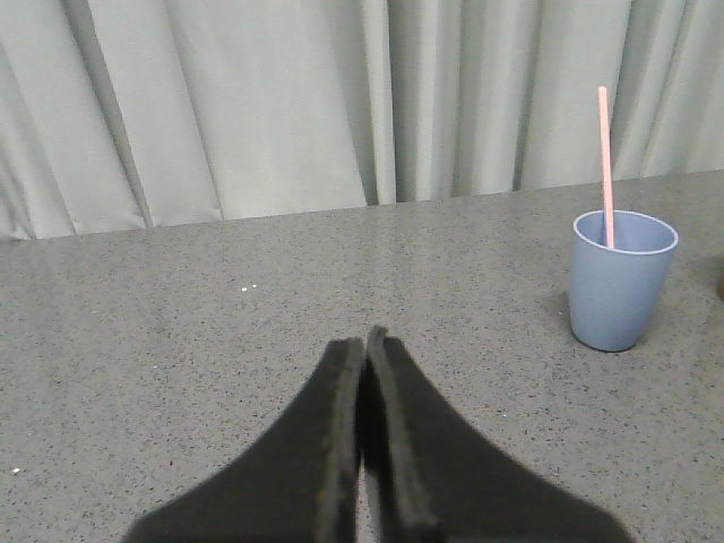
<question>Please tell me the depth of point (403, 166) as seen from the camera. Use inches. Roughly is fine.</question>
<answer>Looks like 31 in.</answer>
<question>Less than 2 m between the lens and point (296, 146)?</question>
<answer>yes</answer>
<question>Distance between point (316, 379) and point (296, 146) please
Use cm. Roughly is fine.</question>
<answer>Just about 64 cm.</answer>
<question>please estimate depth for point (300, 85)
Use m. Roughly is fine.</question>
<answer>It's roughly 0.67 m from the lens.</answer>
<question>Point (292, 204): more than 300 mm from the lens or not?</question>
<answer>yes</answer>
